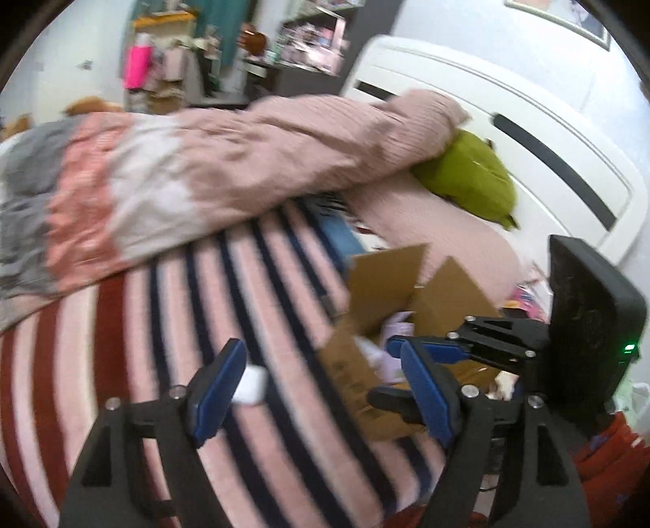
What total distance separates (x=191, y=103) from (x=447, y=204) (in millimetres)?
1725

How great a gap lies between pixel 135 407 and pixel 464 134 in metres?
0.833

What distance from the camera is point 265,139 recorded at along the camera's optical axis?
1.377 feet

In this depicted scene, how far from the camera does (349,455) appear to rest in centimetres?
25.6

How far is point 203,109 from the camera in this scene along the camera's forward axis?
51.3 centimetres

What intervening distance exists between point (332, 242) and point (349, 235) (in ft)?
0.162

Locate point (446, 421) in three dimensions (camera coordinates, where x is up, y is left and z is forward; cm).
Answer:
(-4.8, -4.0, 6.4)

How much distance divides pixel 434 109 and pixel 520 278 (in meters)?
0.479

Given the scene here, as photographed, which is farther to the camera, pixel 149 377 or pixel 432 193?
pixel 432 193

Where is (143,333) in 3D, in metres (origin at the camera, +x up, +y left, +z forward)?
(-0.085, 0.261, 0.284)

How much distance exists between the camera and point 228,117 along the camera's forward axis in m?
0.510

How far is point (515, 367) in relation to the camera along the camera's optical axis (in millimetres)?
130

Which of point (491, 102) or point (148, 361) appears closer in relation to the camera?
point (148, 361)

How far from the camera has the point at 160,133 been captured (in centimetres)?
36.1

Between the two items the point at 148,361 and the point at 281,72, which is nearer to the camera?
the point at 148,361

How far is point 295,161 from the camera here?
0.429 metres

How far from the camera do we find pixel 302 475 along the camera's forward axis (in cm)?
22.7

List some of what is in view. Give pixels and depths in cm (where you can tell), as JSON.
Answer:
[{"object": "pale purple carton", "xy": [396, 327], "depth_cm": 32.6}, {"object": "open cardboard box", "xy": [390, 284], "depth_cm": 29.8}, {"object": "green plush", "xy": [467, 179], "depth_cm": 54.6}, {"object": "white headboard", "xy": [528, 122]}]
